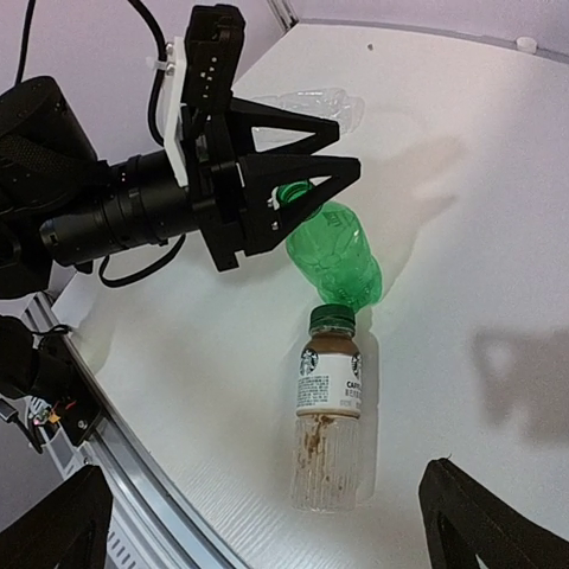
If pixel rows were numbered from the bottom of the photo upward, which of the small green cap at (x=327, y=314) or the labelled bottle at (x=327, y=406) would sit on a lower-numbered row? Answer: The labelled bottle.
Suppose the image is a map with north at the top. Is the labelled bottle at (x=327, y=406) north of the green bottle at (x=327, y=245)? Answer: No.
